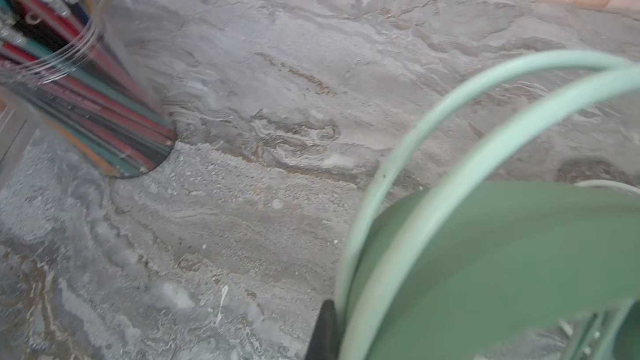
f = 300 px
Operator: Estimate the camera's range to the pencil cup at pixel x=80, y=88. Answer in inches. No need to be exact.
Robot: I'd estimate 9 in.
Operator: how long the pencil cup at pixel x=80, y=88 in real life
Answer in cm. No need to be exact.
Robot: Probably 15 cm.
